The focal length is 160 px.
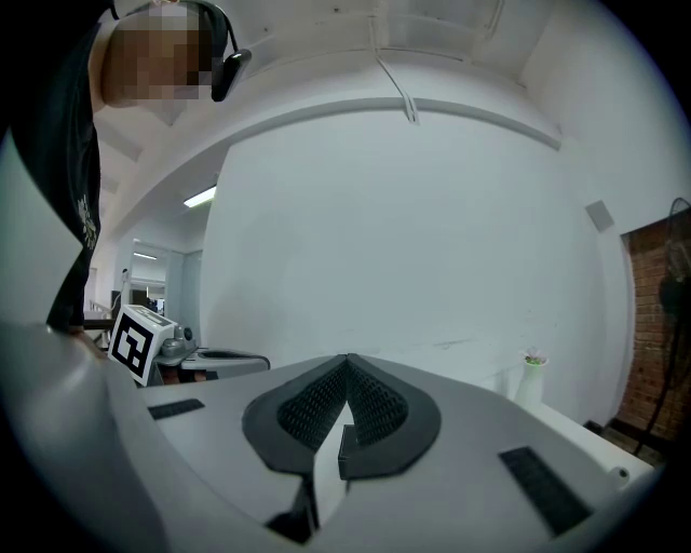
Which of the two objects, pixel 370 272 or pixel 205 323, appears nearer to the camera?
pixel 370 272

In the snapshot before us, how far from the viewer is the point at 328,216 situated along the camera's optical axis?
56.8 centimetres

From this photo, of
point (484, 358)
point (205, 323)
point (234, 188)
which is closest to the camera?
point (484, 358)

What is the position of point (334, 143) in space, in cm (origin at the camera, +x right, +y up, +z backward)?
(-5.7, 60.0, -62.0)

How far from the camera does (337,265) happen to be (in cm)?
53.9

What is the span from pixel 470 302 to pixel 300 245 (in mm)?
615

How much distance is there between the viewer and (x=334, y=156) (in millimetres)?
607

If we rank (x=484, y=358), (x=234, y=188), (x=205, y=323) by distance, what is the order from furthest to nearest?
(x=234, y=188)
(x=205, y=323)
(x=484, y=358)

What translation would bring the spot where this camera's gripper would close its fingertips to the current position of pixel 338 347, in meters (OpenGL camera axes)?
(-0.019, -0.180, -0.394)

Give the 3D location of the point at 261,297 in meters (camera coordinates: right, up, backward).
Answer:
(-0.314, -0.083, -0.562)

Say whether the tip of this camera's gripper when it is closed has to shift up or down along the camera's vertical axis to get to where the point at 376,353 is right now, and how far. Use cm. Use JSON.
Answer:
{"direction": "down", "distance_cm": 19.4}

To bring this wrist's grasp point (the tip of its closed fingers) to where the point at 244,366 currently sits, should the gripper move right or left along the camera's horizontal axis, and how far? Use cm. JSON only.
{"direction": "left", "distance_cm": 11.1}

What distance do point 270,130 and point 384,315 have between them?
1.132m

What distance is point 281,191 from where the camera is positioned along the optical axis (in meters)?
0.615

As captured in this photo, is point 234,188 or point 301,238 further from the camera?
point 234,188

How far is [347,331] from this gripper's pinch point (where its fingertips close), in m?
0.418

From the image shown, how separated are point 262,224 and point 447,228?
70.0 centimetres

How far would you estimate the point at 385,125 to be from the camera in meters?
0.602

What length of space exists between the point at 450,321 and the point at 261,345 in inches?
26.06

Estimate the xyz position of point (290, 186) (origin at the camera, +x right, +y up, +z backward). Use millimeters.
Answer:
(-232, 372, -612)

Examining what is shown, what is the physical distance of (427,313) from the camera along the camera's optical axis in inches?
18.79

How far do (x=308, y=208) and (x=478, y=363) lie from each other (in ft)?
2.714

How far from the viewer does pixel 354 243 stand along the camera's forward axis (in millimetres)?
541

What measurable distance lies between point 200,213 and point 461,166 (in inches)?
162.21

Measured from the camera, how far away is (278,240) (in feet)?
1.914

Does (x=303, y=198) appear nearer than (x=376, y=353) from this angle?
No

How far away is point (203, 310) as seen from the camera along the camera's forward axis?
59.8cm
